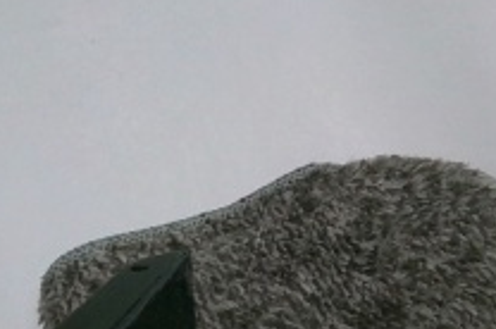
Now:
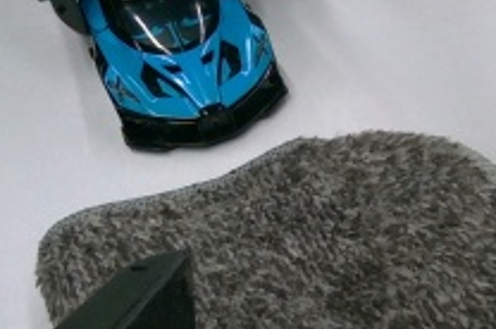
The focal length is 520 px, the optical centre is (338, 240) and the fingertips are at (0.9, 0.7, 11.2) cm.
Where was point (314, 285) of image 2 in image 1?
[329, 323]
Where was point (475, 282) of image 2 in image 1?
out of view
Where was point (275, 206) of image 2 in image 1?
[287, 237]
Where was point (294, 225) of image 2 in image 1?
[307, 258]
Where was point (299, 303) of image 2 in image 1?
out of view
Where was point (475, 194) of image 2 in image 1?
out of view
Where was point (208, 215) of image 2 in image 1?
[218, 247]
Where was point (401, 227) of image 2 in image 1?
[420, 262]
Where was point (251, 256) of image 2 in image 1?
[263, 292]
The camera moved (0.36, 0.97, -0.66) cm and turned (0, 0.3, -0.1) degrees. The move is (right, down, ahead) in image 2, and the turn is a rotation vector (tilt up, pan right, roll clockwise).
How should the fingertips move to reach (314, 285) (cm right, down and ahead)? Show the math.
Same point in image 1: (329, 323)
Lens distortion: small
Without the rotation = (329, 323) rotated by (0, -0.3, 0.1) degrees = (326, 323)
Parallax in y = 323 - 285 = 38 px
Pixels from centre = 323 - 240 = 83 px
Depth = (focal length * move down - pixels from centre * move ahead) / parallax = (520 * 0.97 - 83 * (-0.66)) / 38 = (504.4 - (-54.78)) / 38 = 559.18 / 38 = 14.7 cm
Right of the camera = (x - centre x) * depth / focal length = (314 - 338) * 14.7 / 520 = -0.7 cm
Down from the camera = (y - centre y) * depth / focal length = (285 - 240) * 14.7 / 520 = 1.3 cm
From the fingertips = (right, down, depth) - fingertips = (-0.7, 1.3, 14.7) - (0.9, 0.7, 11.2) = (-1.6, 0.6, 3.5) cm
If I closed now, would that point be between the fingertips? no
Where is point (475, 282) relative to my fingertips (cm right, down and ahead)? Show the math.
Same point in image 1: out of view, so can't triangulate
Estimated depth: about 13.8 cm
Right of the camera = (x - centre x) * depth / focal length = (475 - 338) * 13.8 / 520 = 3.6 cm
Down from the camera = (y - centre y) * depth / focal length = (282 - 240) * 13.8 / 520 = 1.1 cm
From the fingertips = (right, down, depth) - fingertips = (3.6, 1.1, 13.8) - (0.9, 0.7, 11.2) = (2.7, 0.4, 2.6) cm
If I closed now, would that point be between the fingertips? no
